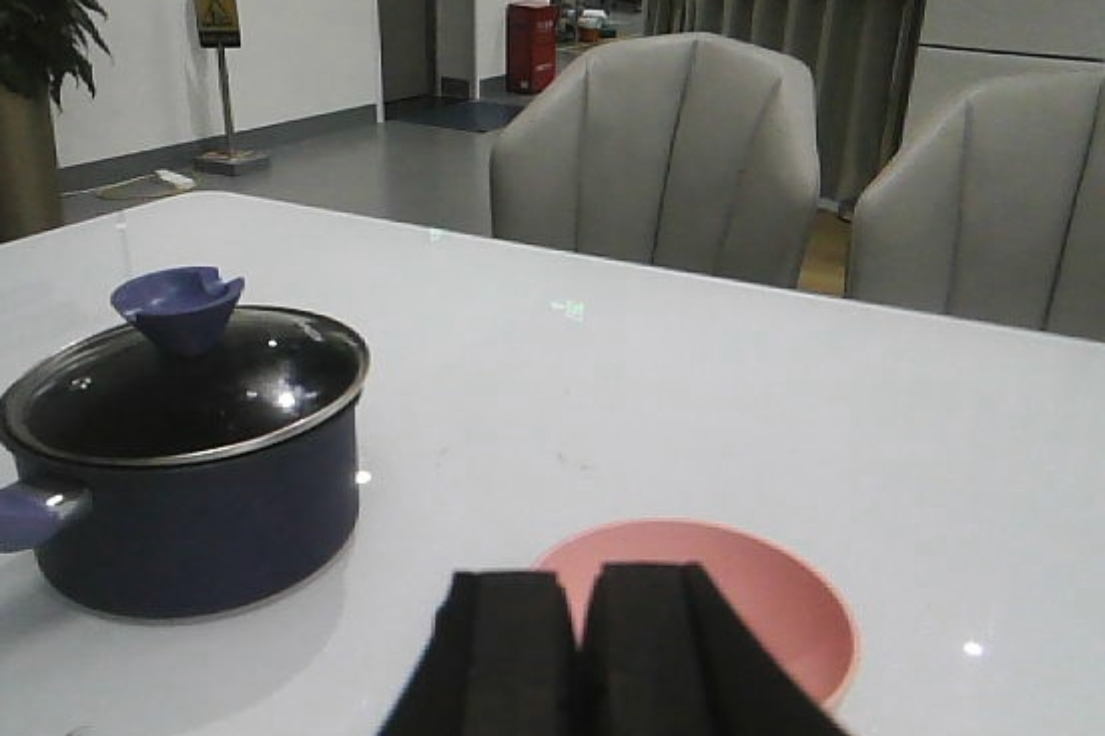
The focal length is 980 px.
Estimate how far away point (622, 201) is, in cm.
146.1
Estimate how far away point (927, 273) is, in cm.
123.3
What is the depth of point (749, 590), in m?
0.441
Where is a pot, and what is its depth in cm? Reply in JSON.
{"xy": [181, 444], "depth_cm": 43.7}
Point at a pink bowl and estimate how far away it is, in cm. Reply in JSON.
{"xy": [787, 604], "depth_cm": 43.1}
